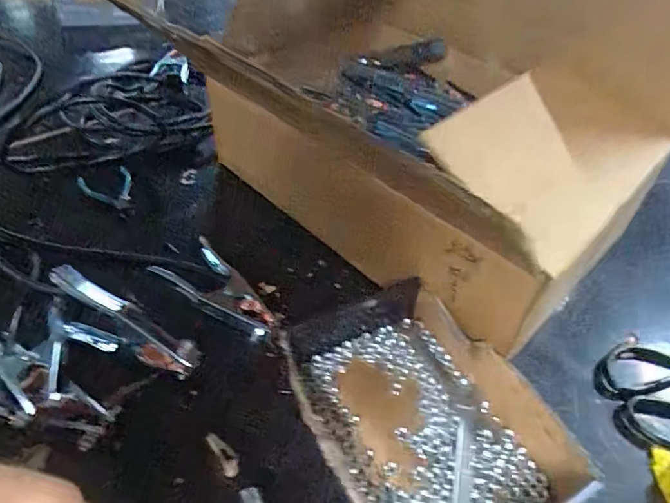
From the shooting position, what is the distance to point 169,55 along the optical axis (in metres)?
0.940

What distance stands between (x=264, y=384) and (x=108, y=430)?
0.477 feet

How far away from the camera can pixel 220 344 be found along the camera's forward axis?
1.633ft

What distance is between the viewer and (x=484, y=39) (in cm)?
61.4

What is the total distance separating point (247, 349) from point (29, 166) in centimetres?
48.9

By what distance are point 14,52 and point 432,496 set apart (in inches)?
47.81

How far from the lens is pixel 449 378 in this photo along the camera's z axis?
479mm

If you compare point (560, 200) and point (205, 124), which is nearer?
point (560, 200)

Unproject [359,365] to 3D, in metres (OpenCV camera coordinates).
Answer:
(0.027, 0.123, 0.490)

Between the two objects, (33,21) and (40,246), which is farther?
(33,21)

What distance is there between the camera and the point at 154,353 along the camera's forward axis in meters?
0.462

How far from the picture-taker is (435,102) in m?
0.688

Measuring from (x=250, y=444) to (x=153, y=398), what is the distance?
111mm

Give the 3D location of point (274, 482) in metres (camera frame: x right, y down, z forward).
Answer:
(-0.054, 0.203, 0.404)

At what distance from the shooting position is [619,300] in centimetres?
56.9

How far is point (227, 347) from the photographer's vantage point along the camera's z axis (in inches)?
19.50

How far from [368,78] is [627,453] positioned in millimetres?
635

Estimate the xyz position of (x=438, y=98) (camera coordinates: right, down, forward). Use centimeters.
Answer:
(15.6, -23.0, 68.7)

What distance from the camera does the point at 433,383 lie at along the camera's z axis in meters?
0.474

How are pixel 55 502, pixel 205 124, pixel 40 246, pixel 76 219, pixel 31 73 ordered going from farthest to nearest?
pixel 31 73
pixel 205 124
pixel 76 219
pixel 40 246
pixel 55 502

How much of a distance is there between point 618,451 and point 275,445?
329 mm

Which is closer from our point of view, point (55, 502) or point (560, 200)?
point (55, 502)

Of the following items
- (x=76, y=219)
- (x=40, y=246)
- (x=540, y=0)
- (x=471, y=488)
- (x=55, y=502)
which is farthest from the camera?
(x=76, y=219)
